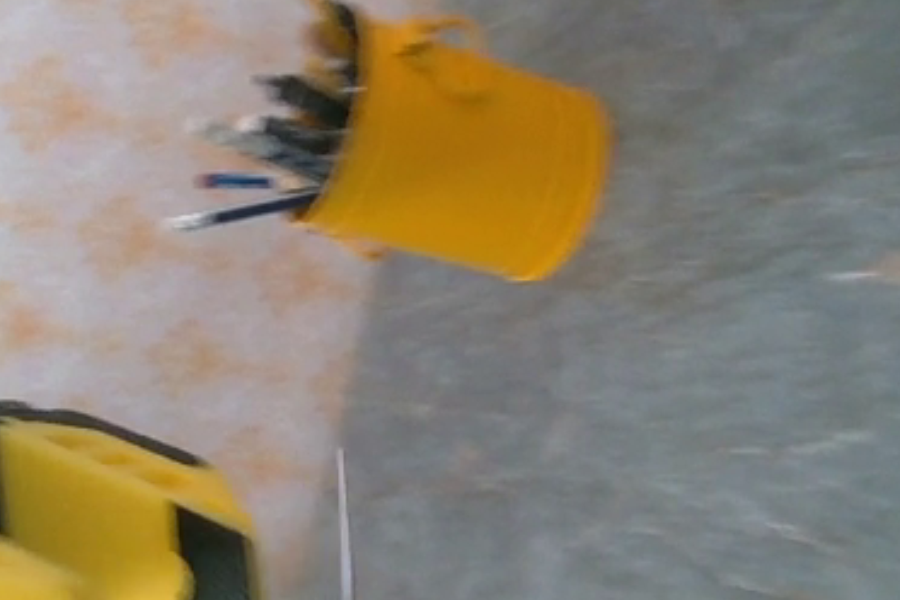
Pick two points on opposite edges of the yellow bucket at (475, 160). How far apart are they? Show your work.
True size ≈ 8.4 cm
Edges: (436, 256), (492, 61)
Apparent size = √((492 - 436)² + (256 - 61)²) = 203 px
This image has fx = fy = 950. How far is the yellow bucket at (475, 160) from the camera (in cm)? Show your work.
Depth = focal length · true size / apparent size = 950 · 8.4 / 203 = 39.3 cm
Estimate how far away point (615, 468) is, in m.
0.368
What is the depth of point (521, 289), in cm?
45.3
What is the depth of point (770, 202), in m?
0.317
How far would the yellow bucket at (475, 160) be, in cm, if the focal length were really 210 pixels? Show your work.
Depth = focal length · true size / apparent size = 210 · 8.4 / 203 = 8.7 cm
